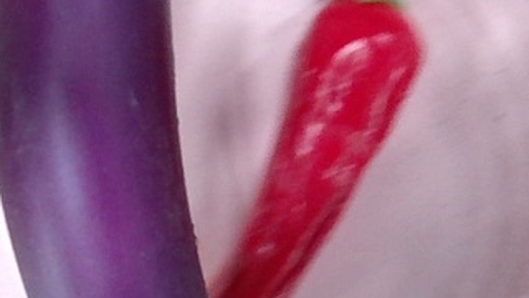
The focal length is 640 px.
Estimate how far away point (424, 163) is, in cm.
17.5
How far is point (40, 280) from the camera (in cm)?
12.2
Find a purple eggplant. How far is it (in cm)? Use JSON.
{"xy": [98, 191], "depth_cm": 11.3}
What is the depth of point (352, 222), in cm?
18.3
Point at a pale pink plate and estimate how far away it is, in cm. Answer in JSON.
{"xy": [495, 257], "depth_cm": 17.8}
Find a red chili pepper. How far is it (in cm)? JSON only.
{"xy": [321, 182], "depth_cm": 16.7}
